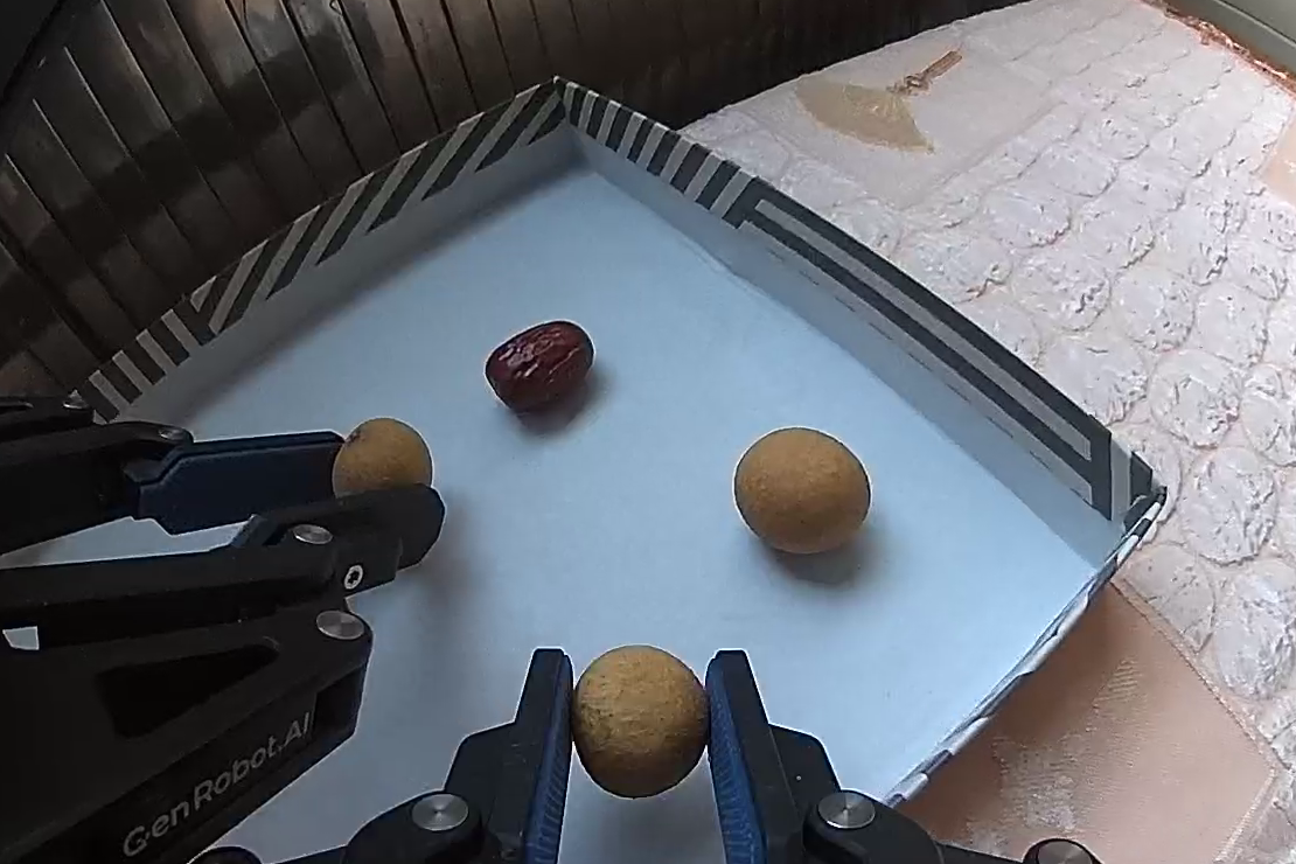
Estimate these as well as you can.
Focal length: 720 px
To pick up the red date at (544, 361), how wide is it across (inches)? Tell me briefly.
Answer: The red date at (544, 361) is approximately 1.1 in in width.
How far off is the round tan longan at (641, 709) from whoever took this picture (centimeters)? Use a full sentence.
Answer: The round tan longan at (641, 709) appears at a camera distance of 11.0 cm.
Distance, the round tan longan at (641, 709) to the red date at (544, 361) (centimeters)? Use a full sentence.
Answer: A string stretched from the round tan longan at (641, 709) to the red date at (544, 361) would measure 9.7 cm.
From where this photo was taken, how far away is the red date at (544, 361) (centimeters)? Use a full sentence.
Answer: The red date at (544, 361) appears at a camera distance of 17.7 cm.
